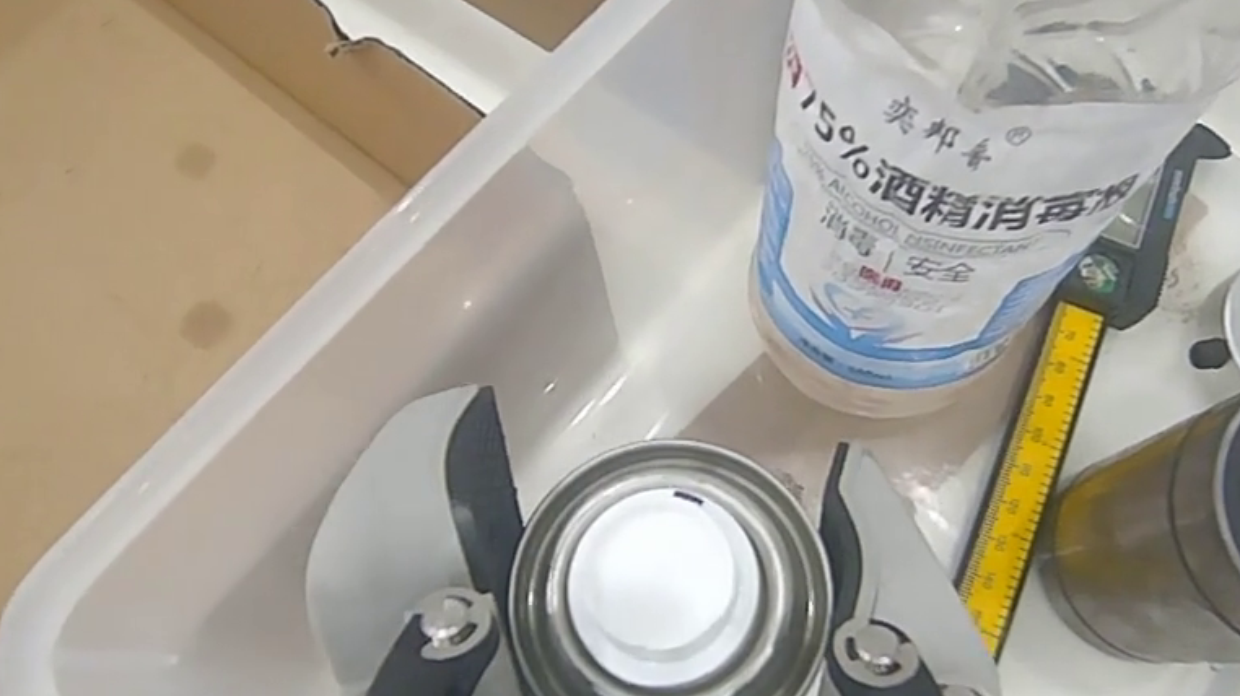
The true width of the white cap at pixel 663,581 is 2.6 centimetres.
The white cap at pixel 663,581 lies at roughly 10.1 centimetres from the camera.
